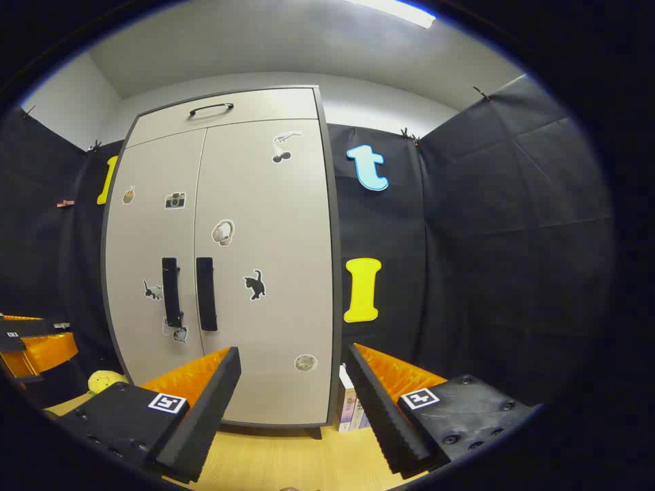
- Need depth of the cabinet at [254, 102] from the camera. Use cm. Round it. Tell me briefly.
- Close to 39 centimeters.
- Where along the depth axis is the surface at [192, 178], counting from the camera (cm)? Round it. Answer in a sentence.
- The camera is 35 centimeters from the surface at [192, 178].
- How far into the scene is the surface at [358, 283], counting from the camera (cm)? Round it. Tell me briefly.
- Maybe 83 centimeters.
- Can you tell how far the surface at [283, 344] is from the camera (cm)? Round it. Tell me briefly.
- Around 35 centimeters.
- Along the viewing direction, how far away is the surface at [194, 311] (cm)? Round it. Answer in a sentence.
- That's 33 centimeters.
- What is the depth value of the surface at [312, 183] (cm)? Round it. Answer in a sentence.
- Its depth is about 39 centimeters.
